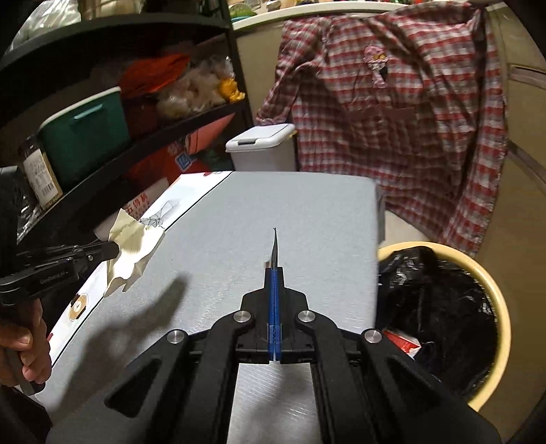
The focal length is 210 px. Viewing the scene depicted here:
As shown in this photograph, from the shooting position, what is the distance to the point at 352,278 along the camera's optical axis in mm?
232

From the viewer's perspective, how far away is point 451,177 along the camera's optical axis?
0.404 meters

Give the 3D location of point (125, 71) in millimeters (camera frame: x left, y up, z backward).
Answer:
(412, 422, -372)

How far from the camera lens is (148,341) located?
0.196 metres

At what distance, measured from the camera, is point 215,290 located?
0.253m

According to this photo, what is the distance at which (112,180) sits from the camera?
0.356 meters

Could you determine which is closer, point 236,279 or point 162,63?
point 236,279

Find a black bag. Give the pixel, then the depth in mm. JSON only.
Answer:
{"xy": [439, 301], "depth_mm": 264}

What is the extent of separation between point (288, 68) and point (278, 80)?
0.063m

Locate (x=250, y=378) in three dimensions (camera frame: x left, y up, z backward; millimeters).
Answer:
(21, -146, -160)

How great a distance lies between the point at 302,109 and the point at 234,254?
0.652m

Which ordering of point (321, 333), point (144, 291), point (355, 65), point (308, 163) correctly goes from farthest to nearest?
point (308, 163)
point (355, 65)
point (144, 291)
point (321, 333)

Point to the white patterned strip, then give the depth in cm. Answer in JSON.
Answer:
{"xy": [99, 291], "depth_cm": 26.6}

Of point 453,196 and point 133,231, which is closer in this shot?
point 133,231

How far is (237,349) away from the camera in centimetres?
6.8

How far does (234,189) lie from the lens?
46.0cm

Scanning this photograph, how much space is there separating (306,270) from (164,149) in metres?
0.566

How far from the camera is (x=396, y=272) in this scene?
23.4 centimetres

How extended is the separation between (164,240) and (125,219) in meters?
0.174

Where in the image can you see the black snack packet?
(275,246)
